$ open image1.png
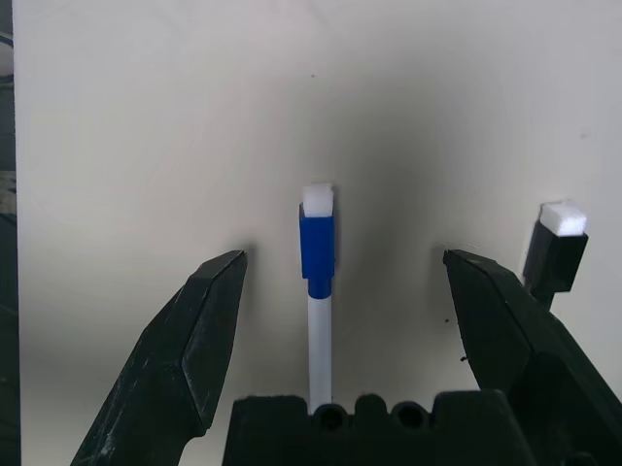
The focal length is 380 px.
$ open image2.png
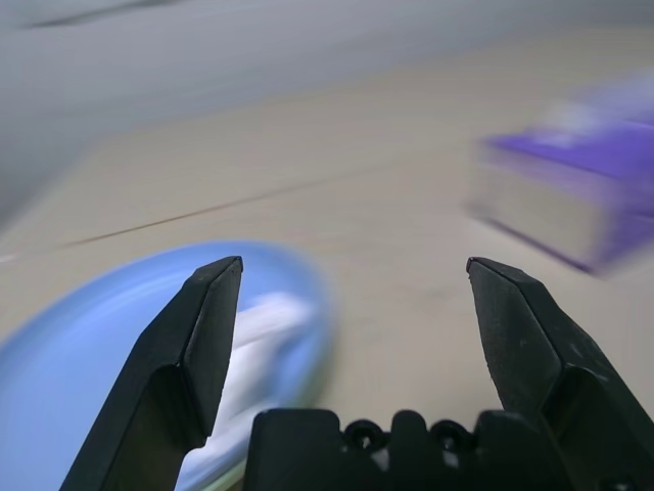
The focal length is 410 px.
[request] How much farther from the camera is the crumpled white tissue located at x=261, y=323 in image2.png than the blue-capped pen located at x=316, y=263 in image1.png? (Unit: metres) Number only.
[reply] 0.074
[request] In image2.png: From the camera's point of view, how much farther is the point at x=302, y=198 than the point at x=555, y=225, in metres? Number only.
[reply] 0.173
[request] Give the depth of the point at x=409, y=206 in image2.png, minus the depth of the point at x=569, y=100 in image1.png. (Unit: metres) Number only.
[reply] 0.236
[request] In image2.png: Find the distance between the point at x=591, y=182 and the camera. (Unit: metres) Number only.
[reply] 0.214
